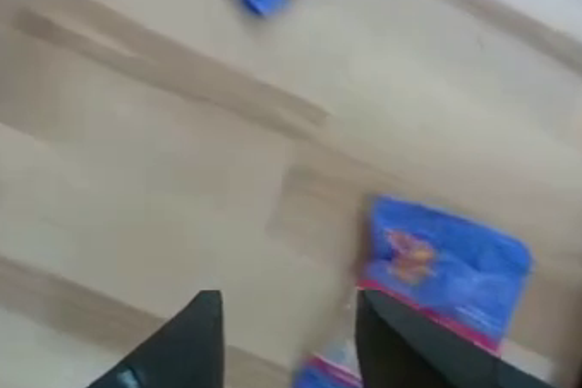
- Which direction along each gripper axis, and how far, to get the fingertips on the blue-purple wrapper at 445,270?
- Right by 6.7cm, then down by 4.0cm, then forward by 10.8cm
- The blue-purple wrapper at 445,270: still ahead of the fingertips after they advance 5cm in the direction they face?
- Yes
